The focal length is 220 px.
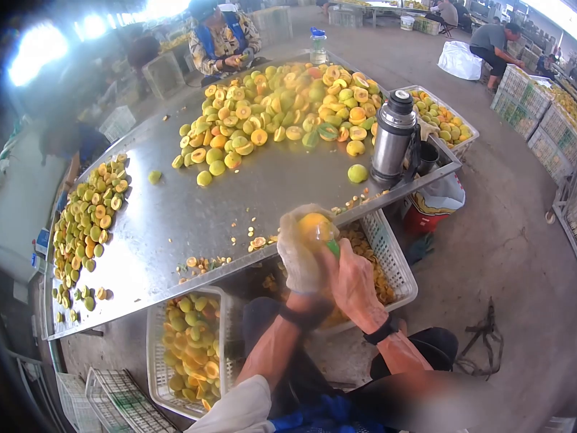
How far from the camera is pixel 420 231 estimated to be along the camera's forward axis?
36.57 inches

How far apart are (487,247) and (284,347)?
1.236 meters

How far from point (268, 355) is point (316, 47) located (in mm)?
1470

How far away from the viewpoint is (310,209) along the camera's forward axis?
1.135ft

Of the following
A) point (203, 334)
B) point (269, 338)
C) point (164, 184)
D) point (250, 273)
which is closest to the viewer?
point (269, 338)

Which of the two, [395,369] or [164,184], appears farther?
[164,184]

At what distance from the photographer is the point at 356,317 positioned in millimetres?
320

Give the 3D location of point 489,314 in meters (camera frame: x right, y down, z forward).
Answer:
(0.985, 0.504, 0.680)

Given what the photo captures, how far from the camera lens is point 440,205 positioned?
2.501 feet

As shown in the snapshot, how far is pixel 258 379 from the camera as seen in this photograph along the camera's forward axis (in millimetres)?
310

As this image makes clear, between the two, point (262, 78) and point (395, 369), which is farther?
point (262, 78)

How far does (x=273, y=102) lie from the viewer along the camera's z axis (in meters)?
0.815

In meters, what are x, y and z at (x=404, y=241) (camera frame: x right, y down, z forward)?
(0.532, 0.118, 0.914)

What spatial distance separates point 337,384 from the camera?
702 mm

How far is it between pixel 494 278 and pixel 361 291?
3.548 feet

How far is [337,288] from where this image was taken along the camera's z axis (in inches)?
13.18

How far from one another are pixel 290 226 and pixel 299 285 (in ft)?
0.306

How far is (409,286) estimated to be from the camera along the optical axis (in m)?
0.605

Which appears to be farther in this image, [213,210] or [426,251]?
[426,251]

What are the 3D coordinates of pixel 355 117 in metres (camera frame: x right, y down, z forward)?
(0.241, -0.368, 0.734)

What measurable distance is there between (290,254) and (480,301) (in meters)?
1.080

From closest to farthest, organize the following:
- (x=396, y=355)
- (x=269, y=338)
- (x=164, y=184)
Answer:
(x=396, y=355) < (x=269, y=338) < (x=164, y=184)

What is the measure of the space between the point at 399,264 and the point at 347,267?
43.2 cm
